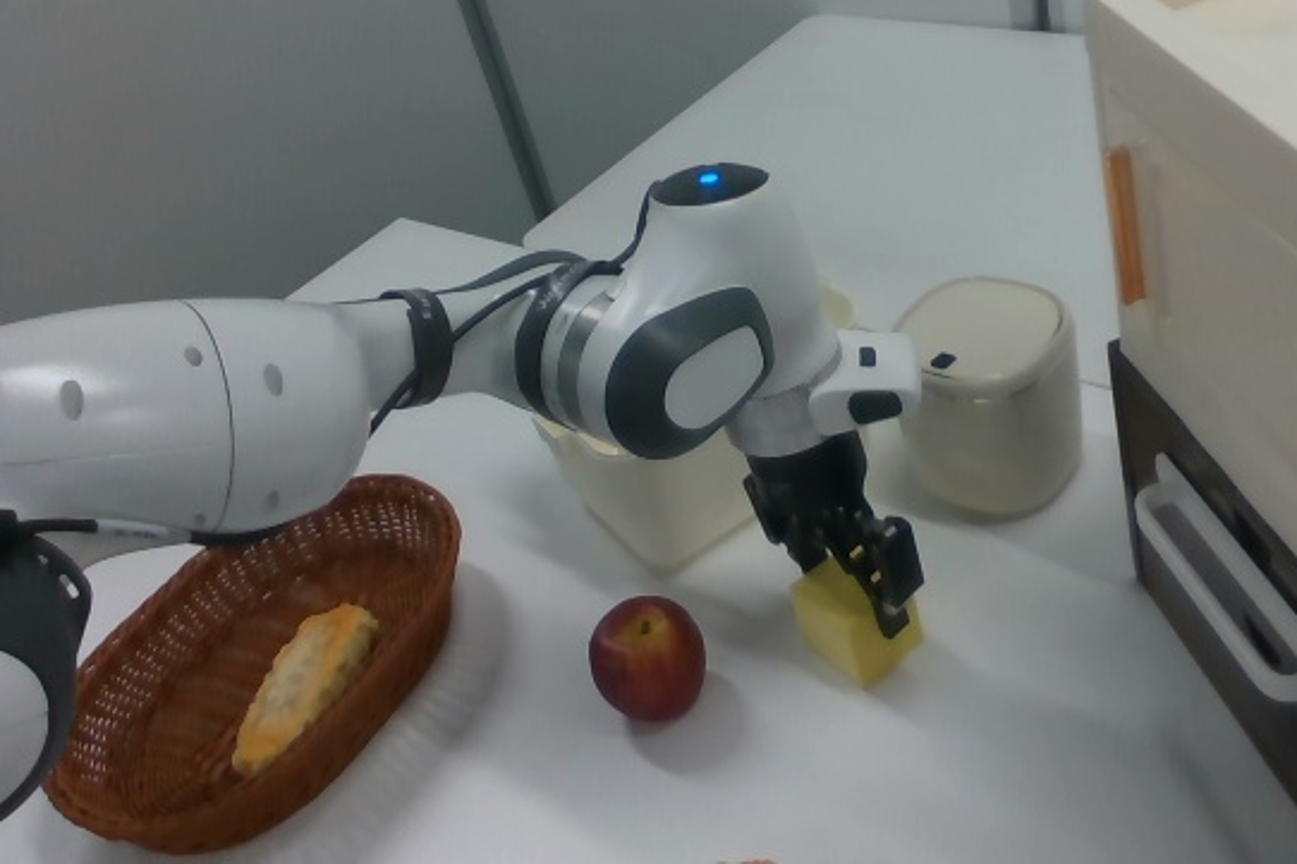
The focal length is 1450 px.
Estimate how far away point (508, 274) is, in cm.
87.5
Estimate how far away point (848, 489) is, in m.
0.928
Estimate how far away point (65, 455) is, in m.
0.585
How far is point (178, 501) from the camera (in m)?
0.619
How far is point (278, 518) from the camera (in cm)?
65.9
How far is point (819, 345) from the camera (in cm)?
87.8
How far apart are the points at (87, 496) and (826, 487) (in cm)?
45.6
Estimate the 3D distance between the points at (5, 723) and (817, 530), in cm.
52.7
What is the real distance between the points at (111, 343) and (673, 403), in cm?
29.2
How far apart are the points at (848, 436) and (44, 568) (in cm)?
48.9
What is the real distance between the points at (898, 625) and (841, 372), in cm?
20.0
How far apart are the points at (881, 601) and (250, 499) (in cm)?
46.5
